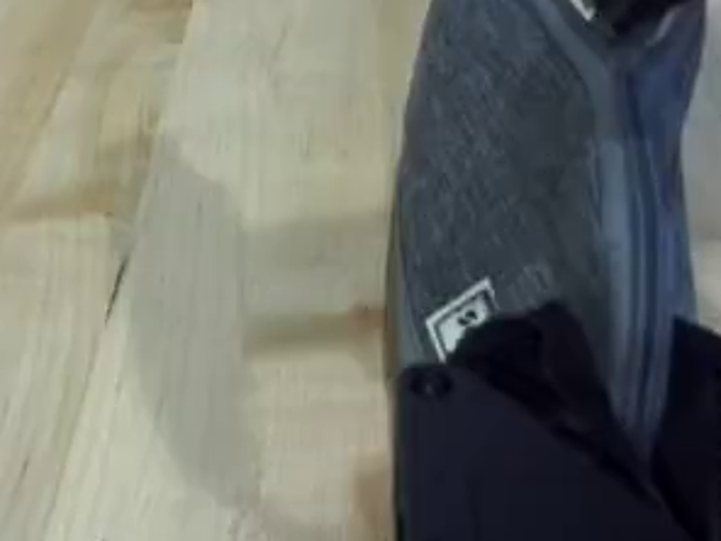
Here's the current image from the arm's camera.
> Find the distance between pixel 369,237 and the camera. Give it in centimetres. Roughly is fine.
about 31 cm
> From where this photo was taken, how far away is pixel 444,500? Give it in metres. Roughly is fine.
about 0.14 m
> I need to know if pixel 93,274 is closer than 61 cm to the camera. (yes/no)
yes
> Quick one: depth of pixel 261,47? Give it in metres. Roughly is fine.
about 0.40 m
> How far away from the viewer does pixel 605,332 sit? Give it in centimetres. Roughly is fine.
about 18 cm
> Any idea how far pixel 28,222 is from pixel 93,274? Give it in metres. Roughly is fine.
about 0.04 m
